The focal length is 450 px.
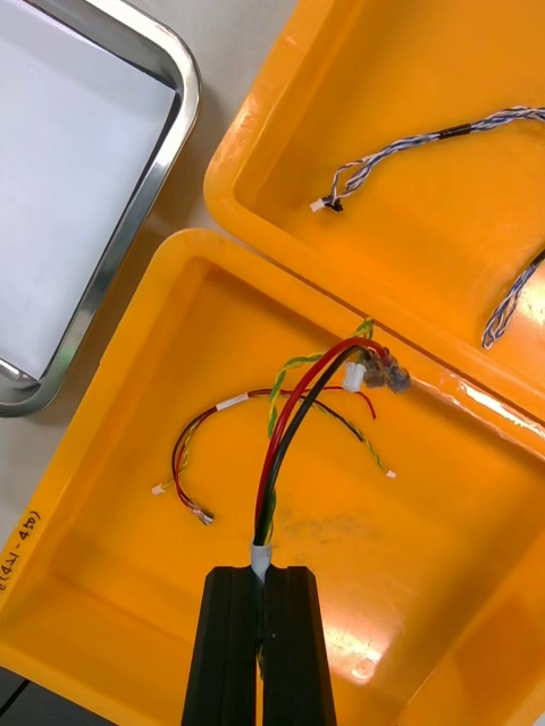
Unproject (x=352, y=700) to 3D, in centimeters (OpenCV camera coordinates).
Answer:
(7.2, 27.3, 35.7)

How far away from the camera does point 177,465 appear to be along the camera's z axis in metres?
0.32

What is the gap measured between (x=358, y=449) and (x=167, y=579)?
0.18 metres

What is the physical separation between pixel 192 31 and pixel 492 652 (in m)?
0.46

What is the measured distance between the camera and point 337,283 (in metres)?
0.23

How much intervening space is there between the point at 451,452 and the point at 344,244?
0.16 meters

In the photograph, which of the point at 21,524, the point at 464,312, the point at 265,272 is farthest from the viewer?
the point at 464,312

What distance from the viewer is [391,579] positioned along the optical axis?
336mm

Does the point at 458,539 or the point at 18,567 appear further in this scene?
the point at 458,539

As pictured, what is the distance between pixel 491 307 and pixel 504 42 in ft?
0.52

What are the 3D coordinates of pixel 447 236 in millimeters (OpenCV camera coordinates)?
(120, -82, 289)

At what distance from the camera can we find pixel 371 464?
320 millimetres

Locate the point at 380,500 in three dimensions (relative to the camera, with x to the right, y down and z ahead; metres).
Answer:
(0.086, 0.100, 0.325)

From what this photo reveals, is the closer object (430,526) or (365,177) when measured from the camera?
(365,177)

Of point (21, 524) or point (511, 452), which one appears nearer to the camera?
point (21, 524)

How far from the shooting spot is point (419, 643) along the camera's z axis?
34.6 centimetres

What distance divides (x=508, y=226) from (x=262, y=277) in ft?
0.56

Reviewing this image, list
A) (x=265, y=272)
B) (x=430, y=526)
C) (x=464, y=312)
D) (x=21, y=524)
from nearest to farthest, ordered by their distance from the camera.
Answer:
(x=265, y=272)
(x=21, y=524)
(x=464, y=312)
(x=430, y=526)

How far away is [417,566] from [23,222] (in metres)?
0.37

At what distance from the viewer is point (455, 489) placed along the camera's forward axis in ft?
1.05

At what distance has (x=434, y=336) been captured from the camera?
0.782ft

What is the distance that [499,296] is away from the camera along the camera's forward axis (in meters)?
0.29

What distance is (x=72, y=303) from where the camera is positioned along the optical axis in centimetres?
30.4
